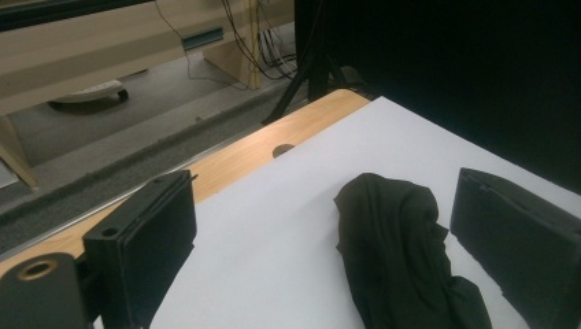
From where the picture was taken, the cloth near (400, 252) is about 26.4 cm away.
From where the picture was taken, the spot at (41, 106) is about 162.4 cm away.
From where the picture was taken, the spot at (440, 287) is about 25.2 cm away.
